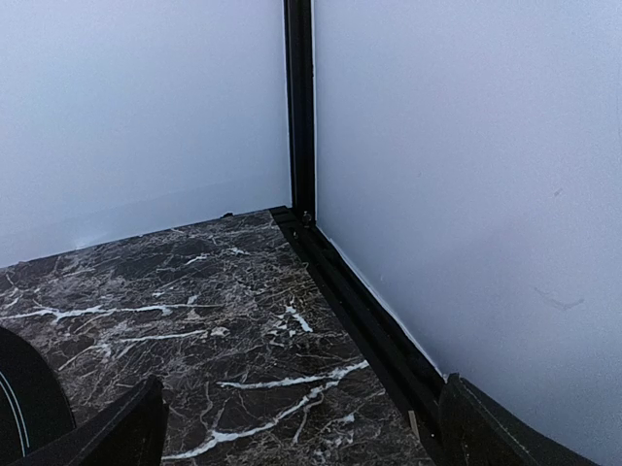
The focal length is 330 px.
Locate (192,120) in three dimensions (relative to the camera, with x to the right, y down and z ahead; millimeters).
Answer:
(-151, -156, 426)

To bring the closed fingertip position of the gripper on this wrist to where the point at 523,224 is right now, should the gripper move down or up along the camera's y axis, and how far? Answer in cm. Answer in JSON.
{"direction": "up", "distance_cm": 5.8}

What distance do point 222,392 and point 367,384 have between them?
11.0 centimetres

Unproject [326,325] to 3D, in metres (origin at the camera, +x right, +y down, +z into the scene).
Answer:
(0.021, 0.081, 0.286)

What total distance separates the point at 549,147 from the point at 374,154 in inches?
7.87

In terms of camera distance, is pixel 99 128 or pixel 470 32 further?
pixel 99 128

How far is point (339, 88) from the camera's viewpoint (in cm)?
37.0

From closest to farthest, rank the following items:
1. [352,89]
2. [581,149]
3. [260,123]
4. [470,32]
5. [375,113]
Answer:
1. [581,149]
2. [470,32]
3. [375,113]
4. [352,89]
5. [260,123]

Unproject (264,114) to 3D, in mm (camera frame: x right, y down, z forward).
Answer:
(-54, -173, 459)

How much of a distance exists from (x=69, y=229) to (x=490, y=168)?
20.86 inches

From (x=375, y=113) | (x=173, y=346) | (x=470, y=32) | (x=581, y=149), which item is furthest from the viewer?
(x=375, y=113)

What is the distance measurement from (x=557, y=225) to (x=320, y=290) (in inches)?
9.51

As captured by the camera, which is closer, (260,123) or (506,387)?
(506,387)

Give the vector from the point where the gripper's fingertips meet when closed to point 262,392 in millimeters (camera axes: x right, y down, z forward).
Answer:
(-30, 66, 134)

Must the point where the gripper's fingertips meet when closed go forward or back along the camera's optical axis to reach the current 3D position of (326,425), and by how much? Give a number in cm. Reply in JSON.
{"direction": "forward", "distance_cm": 10.9}

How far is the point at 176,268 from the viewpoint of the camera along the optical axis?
14.40 inches

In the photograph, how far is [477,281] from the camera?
22.2 centimetres

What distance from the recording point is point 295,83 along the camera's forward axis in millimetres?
433

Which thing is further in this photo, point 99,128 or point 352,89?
point 99,128

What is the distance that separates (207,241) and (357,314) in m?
0.212

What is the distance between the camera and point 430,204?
0.263 m

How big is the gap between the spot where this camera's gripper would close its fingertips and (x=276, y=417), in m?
0.139

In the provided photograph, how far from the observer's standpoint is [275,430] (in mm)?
200

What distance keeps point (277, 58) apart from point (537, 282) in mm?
418

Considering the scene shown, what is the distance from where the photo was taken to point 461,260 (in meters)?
0.237

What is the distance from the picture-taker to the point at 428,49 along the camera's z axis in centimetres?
21.8

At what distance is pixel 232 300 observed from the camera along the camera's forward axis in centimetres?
31.8
